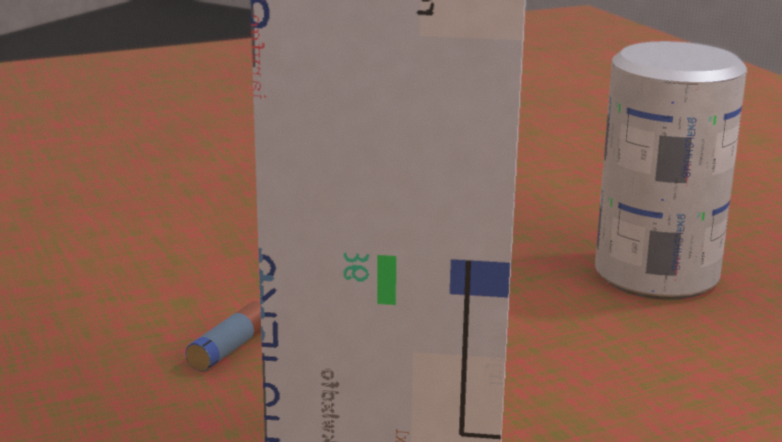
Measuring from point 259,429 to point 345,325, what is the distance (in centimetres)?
13.9

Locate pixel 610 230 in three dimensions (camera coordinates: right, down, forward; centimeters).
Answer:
(11.4, 0.5, 63.3)

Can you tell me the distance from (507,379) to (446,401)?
0.527 ft

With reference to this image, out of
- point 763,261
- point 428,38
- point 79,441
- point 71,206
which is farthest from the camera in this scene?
point 71,206

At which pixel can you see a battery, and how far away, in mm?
(224,338), 562 mm

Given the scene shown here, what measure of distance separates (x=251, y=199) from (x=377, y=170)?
15.53 inches

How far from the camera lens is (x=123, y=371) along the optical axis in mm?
557

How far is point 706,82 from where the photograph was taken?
58.4cm

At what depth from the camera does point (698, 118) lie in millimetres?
590

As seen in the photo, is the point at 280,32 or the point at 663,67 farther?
the point at 663,67

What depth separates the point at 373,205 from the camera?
0.374m

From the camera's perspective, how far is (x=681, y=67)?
23.27 inches

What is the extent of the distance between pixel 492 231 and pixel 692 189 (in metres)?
0.260

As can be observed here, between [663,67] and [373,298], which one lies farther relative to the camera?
[663,67]

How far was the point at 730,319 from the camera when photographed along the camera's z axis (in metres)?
0.612

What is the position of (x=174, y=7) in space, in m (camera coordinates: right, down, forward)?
(-0.774, -0.764, 4.369)

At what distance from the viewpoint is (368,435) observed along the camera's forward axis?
1.332 ft

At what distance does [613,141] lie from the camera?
0.618m
